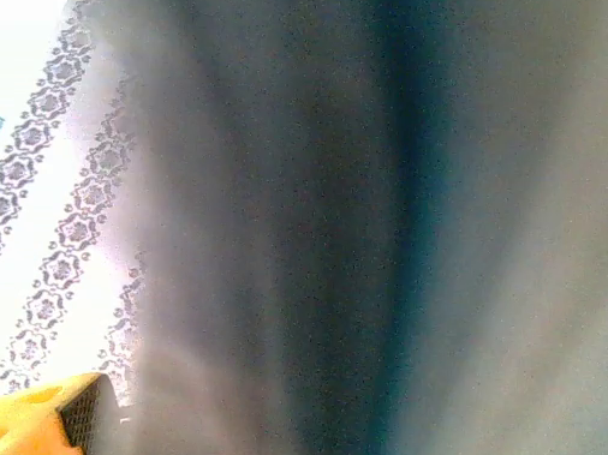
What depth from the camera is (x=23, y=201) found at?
0.703 metres

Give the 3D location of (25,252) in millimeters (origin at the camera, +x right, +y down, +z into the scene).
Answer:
(-409, 37, 690)

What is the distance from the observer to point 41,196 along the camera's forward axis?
0.704m

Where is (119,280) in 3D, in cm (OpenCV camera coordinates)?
(-26.5, 7.6, 67.9)

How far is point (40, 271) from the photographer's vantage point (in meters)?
0.686

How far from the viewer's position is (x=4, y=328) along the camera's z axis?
673mm

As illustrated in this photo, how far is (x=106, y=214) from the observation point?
0.698m

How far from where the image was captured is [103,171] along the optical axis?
711mm

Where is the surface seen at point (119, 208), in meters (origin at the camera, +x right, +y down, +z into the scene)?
(-0.274, -0.029, 0.699)

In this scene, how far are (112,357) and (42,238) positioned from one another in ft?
0.675

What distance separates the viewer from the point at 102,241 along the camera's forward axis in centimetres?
69.1

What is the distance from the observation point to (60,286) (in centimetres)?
68.2

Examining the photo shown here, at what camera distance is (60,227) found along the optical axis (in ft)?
2.283
